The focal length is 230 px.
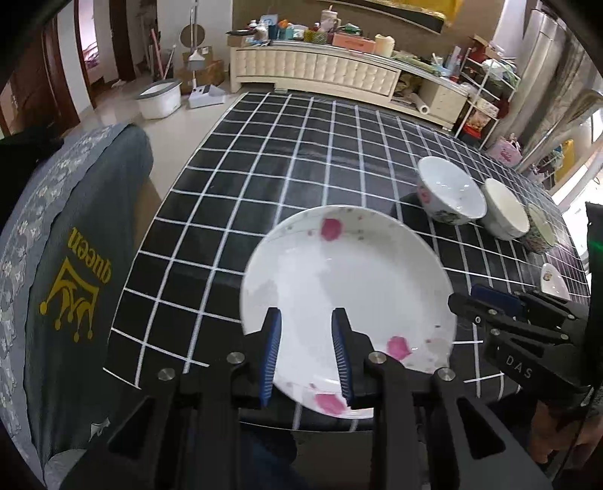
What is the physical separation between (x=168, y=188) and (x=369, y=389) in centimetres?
100.8

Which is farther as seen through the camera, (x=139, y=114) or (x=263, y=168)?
(x=139, y=114)

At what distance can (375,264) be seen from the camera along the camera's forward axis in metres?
0.220

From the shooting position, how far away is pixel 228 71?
138.9 cm

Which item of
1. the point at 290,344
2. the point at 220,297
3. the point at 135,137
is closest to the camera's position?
the point at 290,344

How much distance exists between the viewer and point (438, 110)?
1280 millimetres

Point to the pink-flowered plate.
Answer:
[347,294]

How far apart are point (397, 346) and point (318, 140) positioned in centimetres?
31.4

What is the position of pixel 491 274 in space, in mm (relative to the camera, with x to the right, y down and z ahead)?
(270, 32, 253)

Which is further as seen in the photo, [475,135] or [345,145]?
[475,135]

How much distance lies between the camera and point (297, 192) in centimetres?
27.8

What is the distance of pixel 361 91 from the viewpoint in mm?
1263

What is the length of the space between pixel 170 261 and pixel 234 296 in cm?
8.2

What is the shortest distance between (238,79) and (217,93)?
0.597ft

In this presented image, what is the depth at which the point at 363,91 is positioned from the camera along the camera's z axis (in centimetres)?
126.6

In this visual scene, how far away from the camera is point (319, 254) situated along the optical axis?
0.708 feet

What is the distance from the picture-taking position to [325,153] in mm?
325

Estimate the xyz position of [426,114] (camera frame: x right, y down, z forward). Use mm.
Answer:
(912, -1037, 1328)
